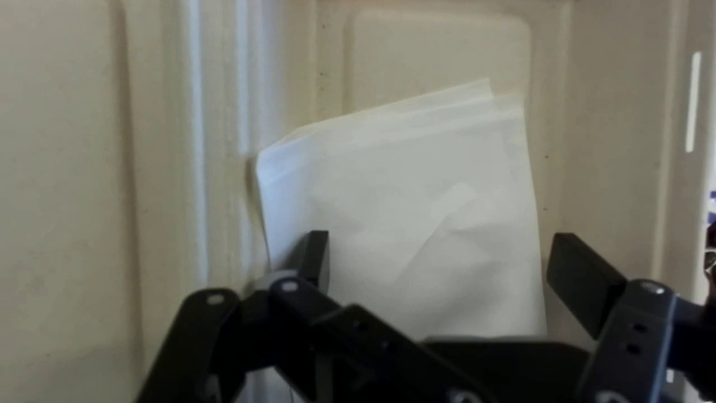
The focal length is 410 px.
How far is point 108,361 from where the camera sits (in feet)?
0.521

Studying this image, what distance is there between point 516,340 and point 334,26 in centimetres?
13.0

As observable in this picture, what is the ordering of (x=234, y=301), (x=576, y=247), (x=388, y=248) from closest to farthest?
1. (x=234, y=301)
2. (x=576, y=247)
3. (x=388, y=248)

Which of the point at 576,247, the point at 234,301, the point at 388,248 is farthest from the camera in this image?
the point at 388,248

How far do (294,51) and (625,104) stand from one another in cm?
12.7

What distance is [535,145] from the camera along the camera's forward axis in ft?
0.584

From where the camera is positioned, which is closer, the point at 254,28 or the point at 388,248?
the point at 254,28

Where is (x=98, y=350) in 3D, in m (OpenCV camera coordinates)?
(-0.101, 0.057, 0.158)

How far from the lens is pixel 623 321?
0.092 m

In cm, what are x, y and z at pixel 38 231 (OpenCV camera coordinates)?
(-11.8, 1.0, 15.0)

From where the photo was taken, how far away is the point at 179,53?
0.395 feet

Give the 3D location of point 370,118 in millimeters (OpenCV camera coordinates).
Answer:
(4, -34, 166)

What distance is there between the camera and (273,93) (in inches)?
5.39

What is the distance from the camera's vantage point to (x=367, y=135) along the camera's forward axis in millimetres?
165

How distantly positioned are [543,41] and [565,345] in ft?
0.431

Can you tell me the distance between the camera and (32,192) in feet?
0.487

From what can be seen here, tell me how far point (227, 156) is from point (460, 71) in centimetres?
10.2

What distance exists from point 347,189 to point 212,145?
56 millimetres

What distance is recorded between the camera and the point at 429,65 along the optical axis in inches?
6.63

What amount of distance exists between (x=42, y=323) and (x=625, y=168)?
228mm

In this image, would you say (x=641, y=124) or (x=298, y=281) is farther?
(x=641, y=124)

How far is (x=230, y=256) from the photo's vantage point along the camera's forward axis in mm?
131

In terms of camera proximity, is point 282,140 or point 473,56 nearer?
point 282,140
